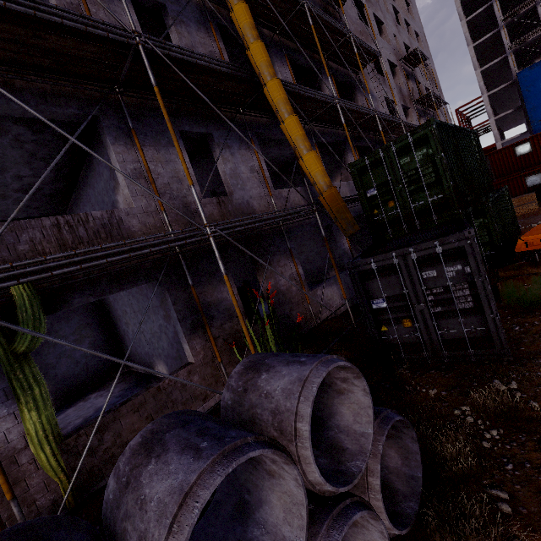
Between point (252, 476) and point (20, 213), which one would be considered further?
point (20, 213)

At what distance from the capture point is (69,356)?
1133cm

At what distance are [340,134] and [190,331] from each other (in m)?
13.0

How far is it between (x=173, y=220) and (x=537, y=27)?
2572 inches

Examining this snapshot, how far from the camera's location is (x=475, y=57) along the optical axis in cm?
4338

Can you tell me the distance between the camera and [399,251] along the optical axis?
563 cm

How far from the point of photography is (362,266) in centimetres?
611

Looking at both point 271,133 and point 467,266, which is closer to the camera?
point 467,266

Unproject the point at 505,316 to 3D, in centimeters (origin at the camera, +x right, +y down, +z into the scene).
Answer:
(563, 110, 647)

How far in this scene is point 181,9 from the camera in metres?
8.55

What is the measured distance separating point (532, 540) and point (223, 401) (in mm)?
3296

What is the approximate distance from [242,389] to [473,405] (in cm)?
376

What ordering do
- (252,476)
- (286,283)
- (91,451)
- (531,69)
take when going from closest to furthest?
(252,476)
(91,451)
(286,283)
(531,69)

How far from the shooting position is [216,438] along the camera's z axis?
2.07 m

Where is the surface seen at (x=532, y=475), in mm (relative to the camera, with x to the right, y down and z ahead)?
(3034, 2377, 3137)

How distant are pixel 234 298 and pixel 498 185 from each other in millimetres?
26897

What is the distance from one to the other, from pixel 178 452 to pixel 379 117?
56.8ft

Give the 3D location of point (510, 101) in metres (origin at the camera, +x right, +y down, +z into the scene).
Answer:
(48.06, -33.70, 54.06)

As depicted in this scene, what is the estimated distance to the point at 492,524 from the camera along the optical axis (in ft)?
9.16

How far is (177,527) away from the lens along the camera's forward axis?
1.59 metres

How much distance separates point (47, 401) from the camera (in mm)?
4773

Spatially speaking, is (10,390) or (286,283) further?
(286,283)

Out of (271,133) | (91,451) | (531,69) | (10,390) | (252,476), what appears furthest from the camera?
(531,69)
